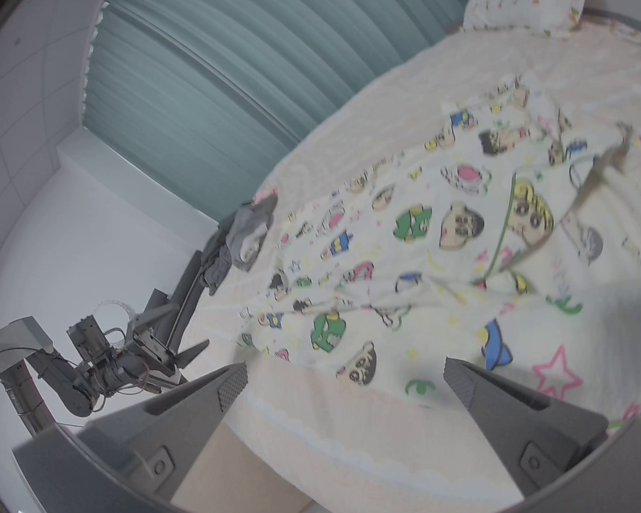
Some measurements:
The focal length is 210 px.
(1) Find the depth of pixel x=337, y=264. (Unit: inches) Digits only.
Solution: 11.0
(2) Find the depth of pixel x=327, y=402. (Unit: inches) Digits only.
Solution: 6.7
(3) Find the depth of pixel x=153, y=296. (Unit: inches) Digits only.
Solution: 74.4
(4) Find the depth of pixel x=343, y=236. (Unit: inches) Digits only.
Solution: 11.9
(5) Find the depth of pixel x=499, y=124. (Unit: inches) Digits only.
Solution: 6.6
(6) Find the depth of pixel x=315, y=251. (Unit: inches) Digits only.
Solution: 13.4
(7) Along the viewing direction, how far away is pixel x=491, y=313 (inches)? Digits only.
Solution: 3.7
